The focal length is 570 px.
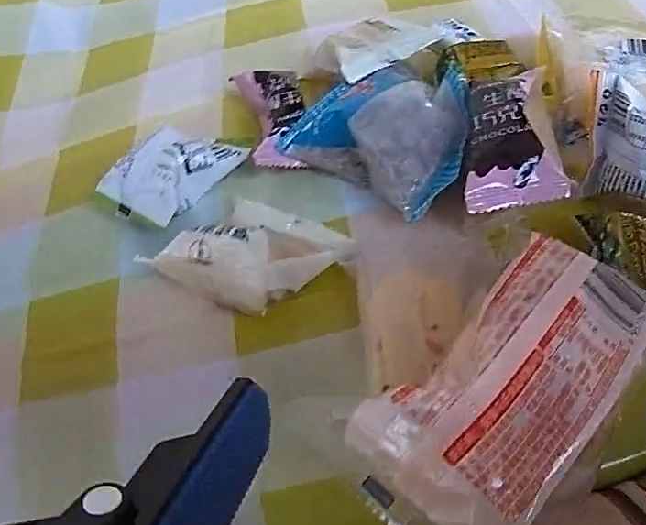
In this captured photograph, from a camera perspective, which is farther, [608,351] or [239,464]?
[608,351]

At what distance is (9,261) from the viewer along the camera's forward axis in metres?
0.28

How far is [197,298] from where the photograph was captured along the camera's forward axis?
0.800ft

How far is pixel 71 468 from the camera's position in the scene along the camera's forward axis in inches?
8.23

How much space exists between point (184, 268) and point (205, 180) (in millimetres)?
67

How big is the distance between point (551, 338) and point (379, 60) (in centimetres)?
17.3

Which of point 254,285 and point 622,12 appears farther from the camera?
point 622,12

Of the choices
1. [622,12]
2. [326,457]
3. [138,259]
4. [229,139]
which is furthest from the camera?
[622,12]

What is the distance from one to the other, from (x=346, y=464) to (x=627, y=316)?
10.8 centimetres

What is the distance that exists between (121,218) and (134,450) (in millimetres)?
122

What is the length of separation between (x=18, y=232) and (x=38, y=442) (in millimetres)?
129

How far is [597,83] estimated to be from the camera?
8.19 inches

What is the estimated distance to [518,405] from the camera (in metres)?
0.13

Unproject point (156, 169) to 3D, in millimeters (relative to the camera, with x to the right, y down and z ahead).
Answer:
(-80, -42, 257)

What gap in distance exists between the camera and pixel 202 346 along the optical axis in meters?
0.23

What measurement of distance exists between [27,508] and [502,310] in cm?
20.8

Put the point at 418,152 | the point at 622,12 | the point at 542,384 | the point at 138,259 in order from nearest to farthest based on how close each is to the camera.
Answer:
the point at 542,384 < the point at 418,152 < the point at 138,259 < the point at 622,12

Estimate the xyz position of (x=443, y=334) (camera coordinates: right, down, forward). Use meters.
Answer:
(0.041, 0.025, 0.189)

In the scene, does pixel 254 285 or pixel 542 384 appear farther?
pixel 254 285

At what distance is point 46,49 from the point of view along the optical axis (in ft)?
1.26

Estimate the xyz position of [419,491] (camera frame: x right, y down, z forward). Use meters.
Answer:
(0.022, 0.057, 0.132)

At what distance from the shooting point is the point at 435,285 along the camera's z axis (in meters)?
0.22

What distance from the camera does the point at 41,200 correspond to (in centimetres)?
30.5
